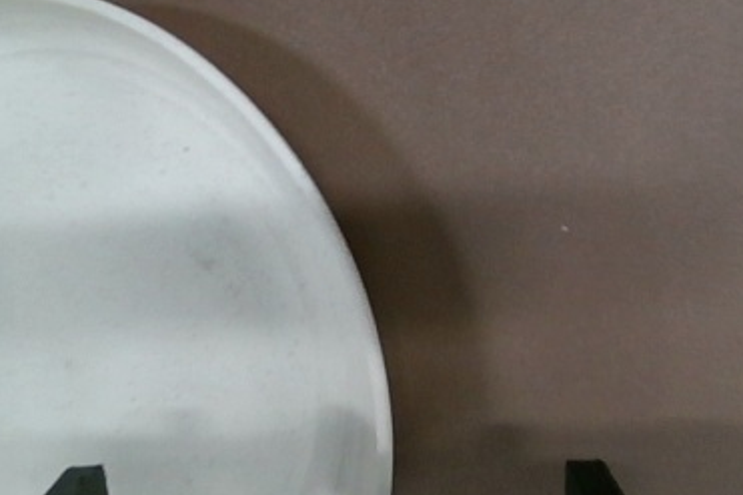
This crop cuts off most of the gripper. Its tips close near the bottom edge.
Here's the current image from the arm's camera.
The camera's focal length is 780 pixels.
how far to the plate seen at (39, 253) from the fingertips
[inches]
3.9 in
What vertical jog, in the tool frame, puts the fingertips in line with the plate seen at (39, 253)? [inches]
up 1.6 in
